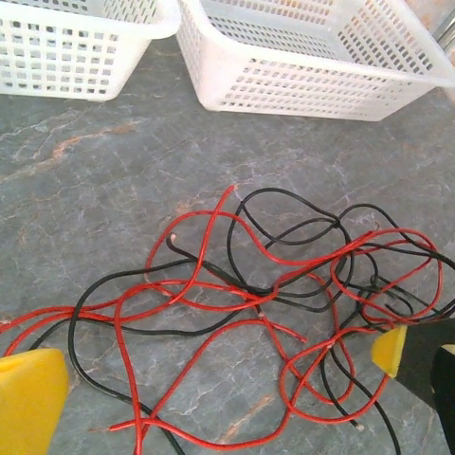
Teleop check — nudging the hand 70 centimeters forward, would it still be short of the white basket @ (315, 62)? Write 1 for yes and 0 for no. 0
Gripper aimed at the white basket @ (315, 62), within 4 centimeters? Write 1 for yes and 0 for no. 0
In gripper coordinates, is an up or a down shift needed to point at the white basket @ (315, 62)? up
